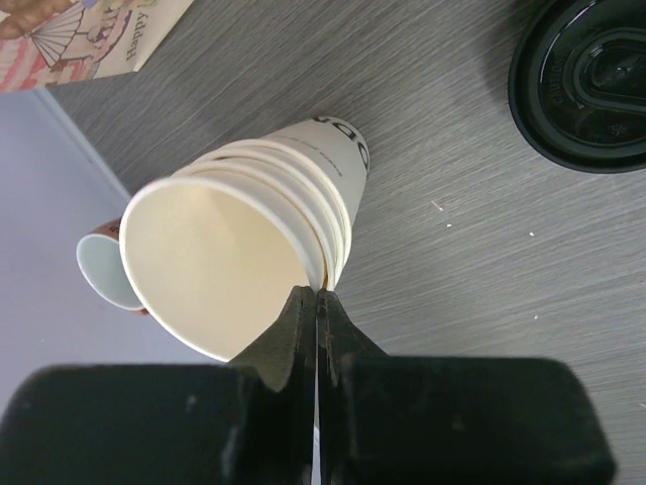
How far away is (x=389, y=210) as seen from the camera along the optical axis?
0.299 metres

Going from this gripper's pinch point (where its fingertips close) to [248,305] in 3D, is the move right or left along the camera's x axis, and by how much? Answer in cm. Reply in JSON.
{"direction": "left", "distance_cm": 3.2}

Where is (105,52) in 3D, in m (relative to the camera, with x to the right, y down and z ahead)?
(-0.141, -0.125, 0.254)

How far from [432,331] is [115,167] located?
0.322 meters

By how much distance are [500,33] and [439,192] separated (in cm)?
10.3

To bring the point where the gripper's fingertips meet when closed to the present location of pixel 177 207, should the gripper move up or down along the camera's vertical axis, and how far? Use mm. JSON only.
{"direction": "up", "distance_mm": 34}

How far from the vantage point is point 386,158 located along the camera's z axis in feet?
0.921

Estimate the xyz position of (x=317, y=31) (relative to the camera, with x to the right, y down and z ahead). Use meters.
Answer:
(-0.004, -0.137, 0.253)

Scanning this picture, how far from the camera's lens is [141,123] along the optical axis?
32.9 cm

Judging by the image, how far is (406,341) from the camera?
0.356 metres

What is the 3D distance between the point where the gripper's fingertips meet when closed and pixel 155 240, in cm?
7.0

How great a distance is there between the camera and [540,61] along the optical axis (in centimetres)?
17.3

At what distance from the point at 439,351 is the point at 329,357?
29.7 centimetres

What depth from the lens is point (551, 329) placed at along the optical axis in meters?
0.306

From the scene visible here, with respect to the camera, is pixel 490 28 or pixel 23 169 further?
pixel 23 169

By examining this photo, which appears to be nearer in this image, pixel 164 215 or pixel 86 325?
pixel 164 215

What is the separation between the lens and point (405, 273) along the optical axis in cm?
32.2

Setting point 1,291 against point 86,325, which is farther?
point 86,325

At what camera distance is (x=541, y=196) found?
26.0cm

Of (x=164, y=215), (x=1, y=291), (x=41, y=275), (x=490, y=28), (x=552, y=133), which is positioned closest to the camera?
(x=164, y=215)

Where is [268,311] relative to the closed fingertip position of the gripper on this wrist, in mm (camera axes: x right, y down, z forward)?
(-22, 13, 36)

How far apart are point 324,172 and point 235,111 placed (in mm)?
160

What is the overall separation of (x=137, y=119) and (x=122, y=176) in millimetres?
63

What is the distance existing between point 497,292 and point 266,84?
0.232m

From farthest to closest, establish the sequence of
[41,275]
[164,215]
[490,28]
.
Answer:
1. [41,275]
2. [490,28]
3. [164,215]

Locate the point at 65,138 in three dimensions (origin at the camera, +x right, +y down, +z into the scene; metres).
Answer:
(-0.242, -0.099, 0.366)

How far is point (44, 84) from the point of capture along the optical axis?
237 mm
